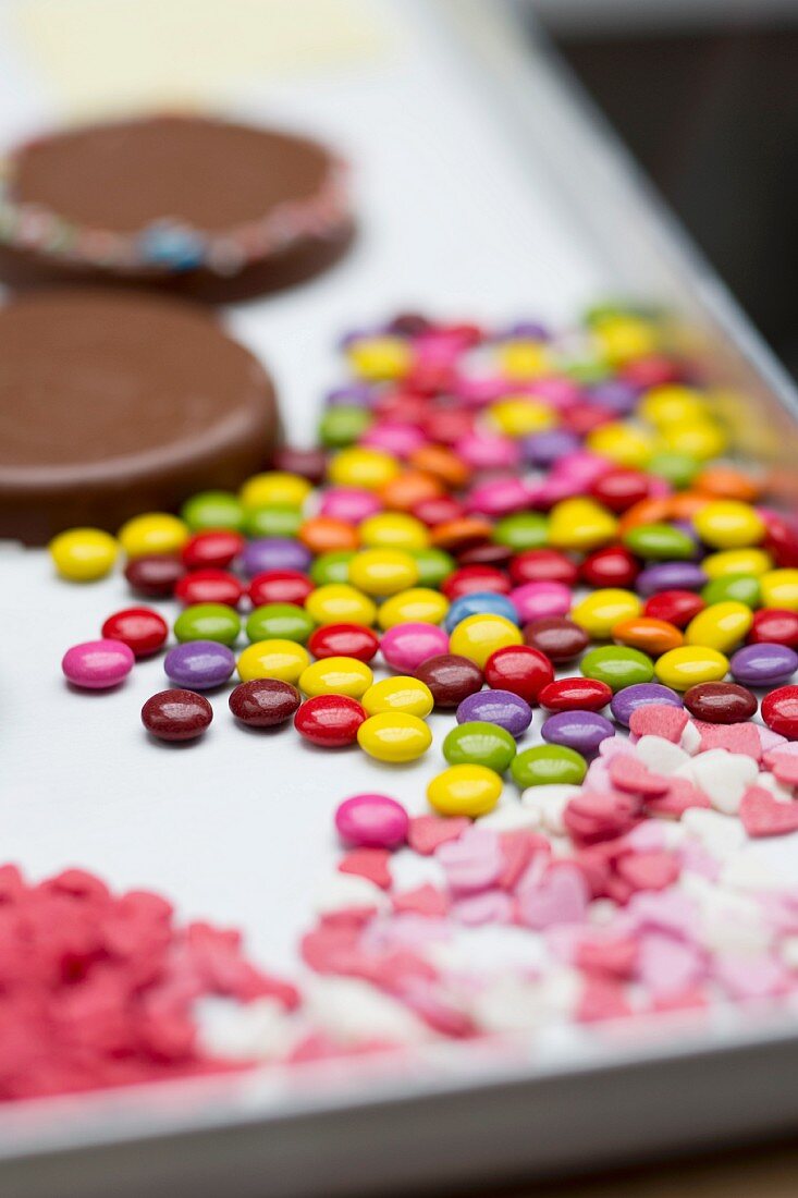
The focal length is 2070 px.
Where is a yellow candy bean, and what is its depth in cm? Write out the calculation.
Location: (728, 525)
Endpoints: (692, 520), (764, 529)
Span in the image = √((764 - 692)² + (529 - 520)²) = 73 px
Real span ≈ 1.1 cm
Distance = focal length · real span / span in the image = 2070 · 1.1 / 73 = 31.2 cm
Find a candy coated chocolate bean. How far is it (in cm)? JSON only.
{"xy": [721, 703], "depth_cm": 26.8}
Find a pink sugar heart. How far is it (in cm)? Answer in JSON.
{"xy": [600, 815], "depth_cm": 24.7}
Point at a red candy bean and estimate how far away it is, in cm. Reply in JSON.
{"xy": [575, 695], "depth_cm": 26.9}
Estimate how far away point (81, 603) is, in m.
0.298
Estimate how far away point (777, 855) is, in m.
0.249
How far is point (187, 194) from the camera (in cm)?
39.9
